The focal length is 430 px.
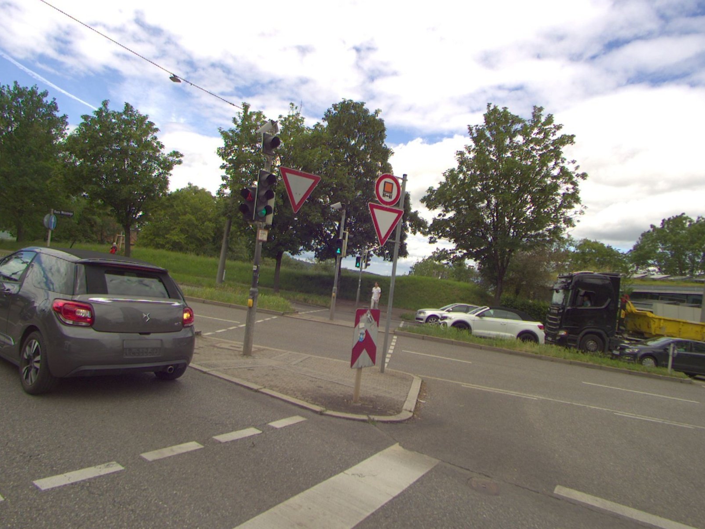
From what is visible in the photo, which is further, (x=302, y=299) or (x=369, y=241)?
(x=369, y=241)

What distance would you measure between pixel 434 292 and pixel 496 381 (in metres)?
23.3

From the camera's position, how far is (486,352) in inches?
581

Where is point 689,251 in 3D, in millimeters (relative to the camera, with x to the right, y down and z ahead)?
(41342, -1474, 54009)

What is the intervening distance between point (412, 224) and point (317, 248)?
7.41m

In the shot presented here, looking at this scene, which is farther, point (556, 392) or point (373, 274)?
point (373, 274)

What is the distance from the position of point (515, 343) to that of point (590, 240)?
6174 centimetres

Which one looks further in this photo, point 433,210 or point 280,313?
point 433,210

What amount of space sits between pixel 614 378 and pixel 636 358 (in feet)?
13.6

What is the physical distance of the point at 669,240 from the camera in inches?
2183

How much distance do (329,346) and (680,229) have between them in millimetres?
62550

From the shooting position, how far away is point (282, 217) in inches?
978

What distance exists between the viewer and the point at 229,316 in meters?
14.0

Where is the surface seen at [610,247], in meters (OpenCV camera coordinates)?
(39.12, -2.50, 66.51)

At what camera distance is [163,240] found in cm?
6609

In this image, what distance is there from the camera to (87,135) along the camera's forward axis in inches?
965

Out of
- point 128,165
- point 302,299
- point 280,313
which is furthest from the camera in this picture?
point 128,165

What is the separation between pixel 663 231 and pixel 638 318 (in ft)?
153

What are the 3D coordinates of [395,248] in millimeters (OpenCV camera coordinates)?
(2925, -1019, 29683)

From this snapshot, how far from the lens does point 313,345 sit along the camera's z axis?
1081 cm

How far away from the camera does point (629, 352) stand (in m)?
17.1

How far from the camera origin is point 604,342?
20.0 metres

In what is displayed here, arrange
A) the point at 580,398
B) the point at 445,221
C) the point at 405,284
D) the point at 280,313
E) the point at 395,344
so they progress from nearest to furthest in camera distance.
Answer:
1. the point at 580,398
2. the point at 395,344
3. the point at 280,313
4. the point at 445,221
5. the point at 405,284
